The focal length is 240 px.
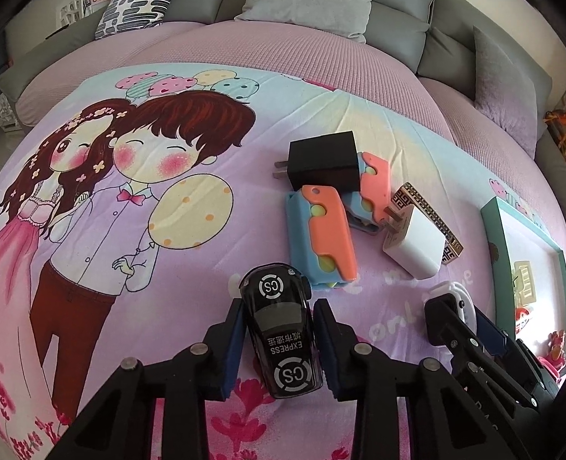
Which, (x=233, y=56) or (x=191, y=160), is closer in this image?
(x=191, y=160)

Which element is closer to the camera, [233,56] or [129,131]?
[129,131]

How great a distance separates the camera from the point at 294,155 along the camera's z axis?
0.551 feet

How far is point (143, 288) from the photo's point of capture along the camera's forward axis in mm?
127

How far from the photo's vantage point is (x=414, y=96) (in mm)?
363

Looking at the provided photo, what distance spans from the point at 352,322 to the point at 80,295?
189 mm

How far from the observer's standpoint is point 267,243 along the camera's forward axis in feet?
0.513

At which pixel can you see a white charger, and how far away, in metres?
[414, 246], 0.143 metres

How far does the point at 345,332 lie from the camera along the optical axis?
3.37 inches

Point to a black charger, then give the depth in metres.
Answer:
(323, 166), 0.152 metres

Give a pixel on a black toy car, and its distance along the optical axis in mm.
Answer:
[280,328], 98 mm

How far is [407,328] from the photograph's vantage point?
0.462 ft

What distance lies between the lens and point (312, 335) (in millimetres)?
102

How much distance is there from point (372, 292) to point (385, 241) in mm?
41

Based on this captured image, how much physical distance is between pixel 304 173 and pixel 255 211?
1.72 inches

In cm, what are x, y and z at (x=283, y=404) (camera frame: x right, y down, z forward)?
(0.1, 9.8, 10.6)

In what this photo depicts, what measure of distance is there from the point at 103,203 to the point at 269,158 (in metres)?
0.146

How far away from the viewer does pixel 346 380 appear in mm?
63

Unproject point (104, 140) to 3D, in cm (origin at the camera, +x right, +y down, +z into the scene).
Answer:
(-18.0, -9.5, 17.5)

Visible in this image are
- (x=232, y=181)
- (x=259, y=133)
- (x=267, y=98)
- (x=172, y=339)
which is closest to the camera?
(x=172, y=339)
